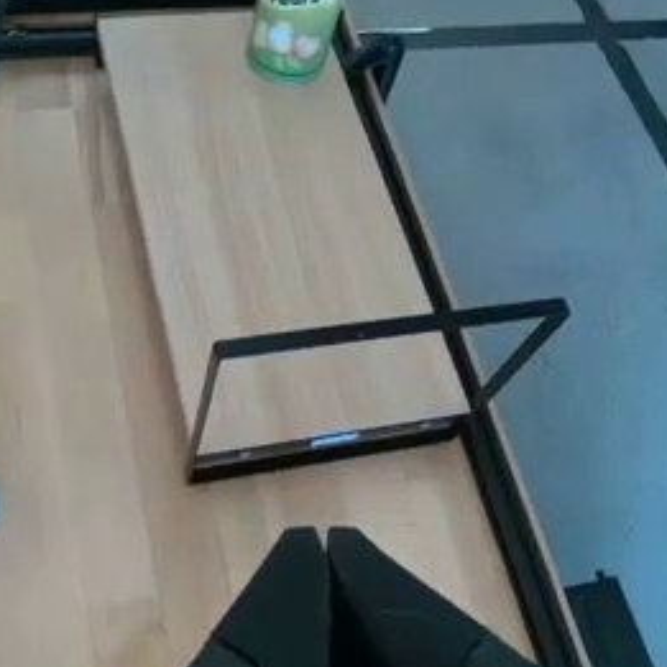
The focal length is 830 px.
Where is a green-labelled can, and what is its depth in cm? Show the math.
Position in the image: (302, 37)
Edge pixels: (253, 13), (334, 29)
Size in the image = √((334 − 253)² + (29 − 13)²) = 83 px
Actual size ≈ 6.4 cm
Depth = focal length × actual size ÷ size in the image = 830 × 6.4 ÷ 83 = 64.0 cm
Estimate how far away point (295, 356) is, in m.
0.578
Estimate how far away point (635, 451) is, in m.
1.631
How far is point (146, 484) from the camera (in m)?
0.572
